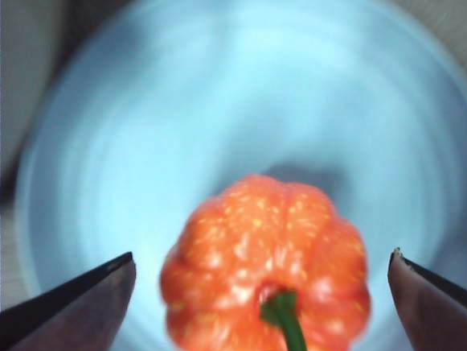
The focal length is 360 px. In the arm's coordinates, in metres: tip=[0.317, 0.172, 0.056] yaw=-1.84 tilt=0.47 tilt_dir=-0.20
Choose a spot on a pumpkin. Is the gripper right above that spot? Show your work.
Pumpkin: pixel (264, 274)
Where the gripper would land: (263, 262)
Error right in the image ≈ 0.001 m
Error up in the image ≈ -0.002 m
Image right, in the arm's axes = (cos(yaw), sin(yaw)) = (cos(-1.84), sin(-1.84)) = (-0.266, -0.964)
Image up, in the arm's axes = (-sin(yaw), cos(yaw)) = (0.964, -0.266)
Move = error right · image right + error up · image up = 0.001 · (-0.266, -0.964) + (-0.002) · (0.964, -0.266) = (-0.002, 0.000) m
Goal = tip + move = (0.317, 0.172) + (-0.002, 0.000) = (0.315, 0.172) m
Length of the move = √((-0.002)² + 0.000²) = 0.002 m
Lined up (within 0.02 m)? 0.002 < 0.02, so yes
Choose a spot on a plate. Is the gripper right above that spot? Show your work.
Plate: pixel (242, 104)
Where the gripper would land: (263, 262)
Error right in the image ≈ -0.012 m
Error up in the image ≈ 0.072 m
Image right, in the arm's axes = (cos(yaw), sin(yaw)) = (cos(-1.84), sin(-1.84)) = (-0.266, -0.964)
Image up, in the arm's axes = (-sin(yaw), cos(yaw)) = (0.964, -0.266)
Move = error right · image right + error up · image up = -0.012 · (-0.266, -0.964) + 0.072 · (0.964, -0.266) = (0.073, -0.008) m
Goal = tip + move = (0.317, 0.172) + (0.073, -0.008) = (0.390, 0.164) m
Length of the move = √(0.073² + (-0.008)²) = 0.073 m
Lined up (within 0.02 m)? 0.073 ≥ 0.02, so no
